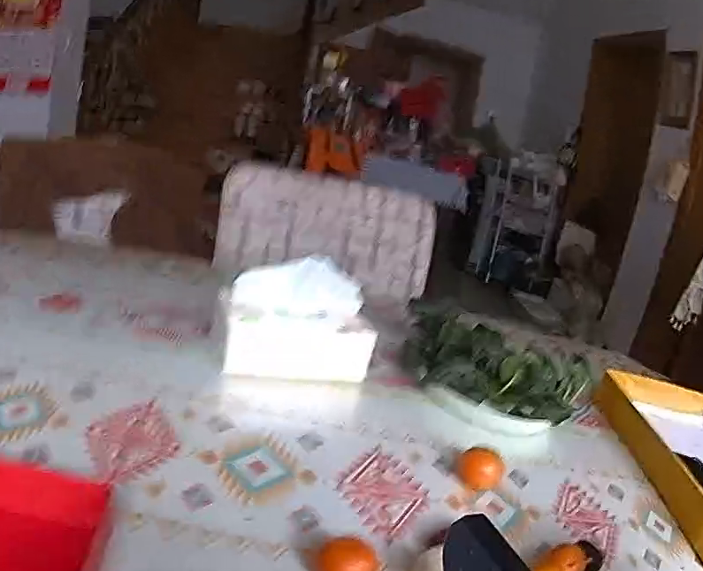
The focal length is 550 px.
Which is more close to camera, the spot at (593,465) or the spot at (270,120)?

The spot at (593,465).

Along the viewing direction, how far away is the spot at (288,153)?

About 2.97 m.

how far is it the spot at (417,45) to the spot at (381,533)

About 4.86 m.

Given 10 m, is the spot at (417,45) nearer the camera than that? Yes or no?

Yes.

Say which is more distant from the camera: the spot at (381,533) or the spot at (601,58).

The spot at (601,58).

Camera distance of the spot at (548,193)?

About 3.99 m.

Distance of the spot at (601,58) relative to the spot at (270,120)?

About 2.58 m.

